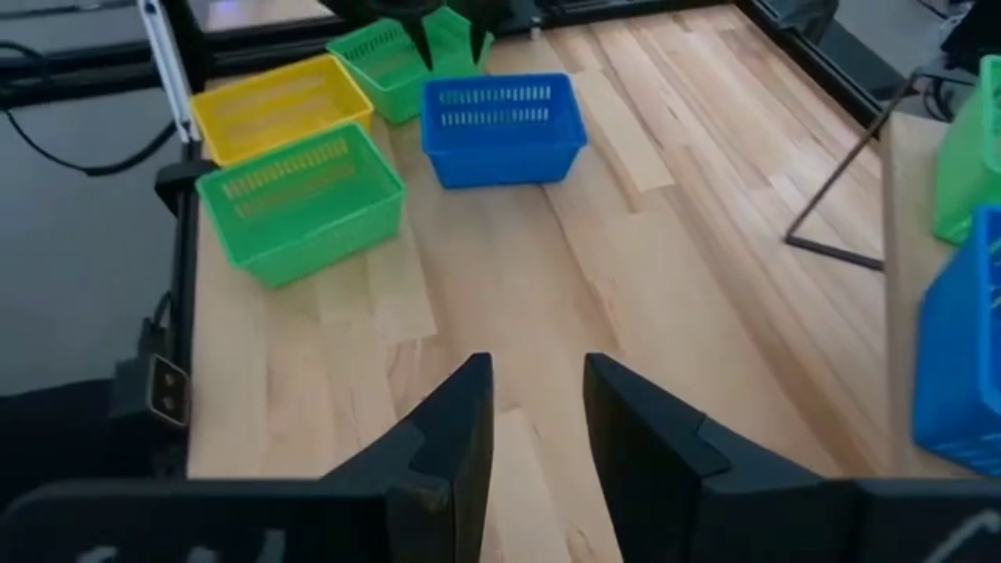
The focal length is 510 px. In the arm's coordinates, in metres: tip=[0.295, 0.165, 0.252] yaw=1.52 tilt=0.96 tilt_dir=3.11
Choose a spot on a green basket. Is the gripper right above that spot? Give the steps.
Green basket: at (304, 204)
Going straight down, the gripper lands at: (518, 545)
Error right in the picture ~ -0.203 m
Error up in the picture ~ 0.295 m
Picture right, in the arm's axes = (cos(yaw), sin(yaw)) = (cos(1.52), sin(1.52)) = (0.051, 0.999)
Picture up, in the arm's axes = (-sin(yaw), cos(yaw)) = (-0.999, 0.051)
Move = error right * picture right + error up * picture up = -0.203 * (0.051, 0.999) + 0.295 * (-0.999, 0.051) = (-0.305, -0.188) m
Goal = tip + move = (0.295, 0.165) + (-0.305, -0.188) = (-0.010, -0.023) m
Distance to move = sqrt((-0.305)**2 + (-0.188)**2) = 0.358 m
Lined up (within 0.02 m)? 0.358 >= 0.02, so no
